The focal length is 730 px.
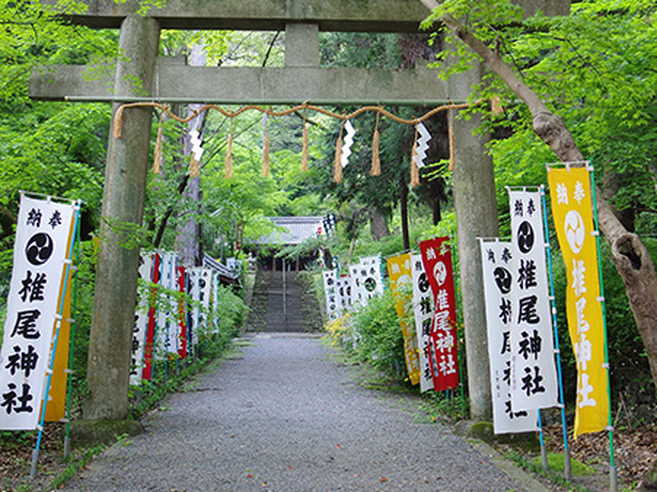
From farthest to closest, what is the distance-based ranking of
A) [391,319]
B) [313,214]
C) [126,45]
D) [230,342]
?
1. [313,214]
2. [230,342]
3. [391,319]
4. [126,45]

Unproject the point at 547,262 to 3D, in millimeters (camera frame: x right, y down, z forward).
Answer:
(2330, 175, 7818)

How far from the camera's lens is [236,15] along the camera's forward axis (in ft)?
29.2

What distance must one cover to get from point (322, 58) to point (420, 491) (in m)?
13.8

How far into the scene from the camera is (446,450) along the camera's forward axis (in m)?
8.62

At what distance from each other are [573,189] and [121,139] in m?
5.38

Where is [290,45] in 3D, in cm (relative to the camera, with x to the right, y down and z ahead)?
(-47, -250, 901)

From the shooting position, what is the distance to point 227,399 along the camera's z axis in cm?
1308

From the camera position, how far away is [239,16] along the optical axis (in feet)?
29.2

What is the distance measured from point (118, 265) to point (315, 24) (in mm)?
3853

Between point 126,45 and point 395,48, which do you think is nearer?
point 126,45

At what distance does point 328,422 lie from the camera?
10690 millimetres

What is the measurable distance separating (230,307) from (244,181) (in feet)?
21.4

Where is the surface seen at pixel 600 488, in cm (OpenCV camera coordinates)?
(250, 222, 682)

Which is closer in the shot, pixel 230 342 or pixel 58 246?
pixel 58 246

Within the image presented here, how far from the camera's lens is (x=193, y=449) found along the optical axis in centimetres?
866

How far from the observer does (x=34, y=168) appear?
8.98m

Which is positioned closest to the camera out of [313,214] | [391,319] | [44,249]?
[44,249]

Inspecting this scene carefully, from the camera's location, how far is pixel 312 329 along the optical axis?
29.9 meters

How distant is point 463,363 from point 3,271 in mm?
7048

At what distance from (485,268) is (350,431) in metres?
3.38

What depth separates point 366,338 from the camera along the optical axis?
1600 centimetres

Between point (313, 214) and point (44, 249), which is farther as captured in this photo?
point (313, 214)
